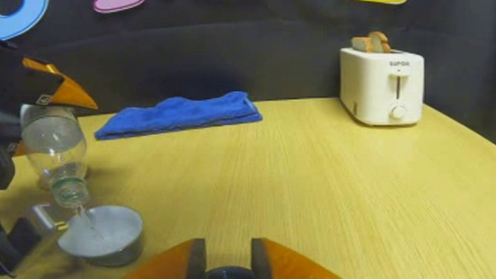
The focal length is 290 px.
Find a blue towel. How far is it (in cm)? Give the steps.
Pixel: (178, 112)
Opposite edges: (106, 122), (254, 104)
Apparent size = √((254 - 106)² + (122 - 104)²) = 149 px
Real size ≈ 34.4 cm
Depth = focal length × real size / apparent size = 290 × 34.4 / 149 = 67.0 cm
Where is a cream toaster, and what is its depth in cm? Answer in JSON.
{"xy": [382, 75], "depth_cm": 45.0}
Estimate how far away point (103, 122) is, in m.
0.677
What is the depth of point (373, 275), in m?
0.200
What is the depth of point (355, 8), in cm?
55.5
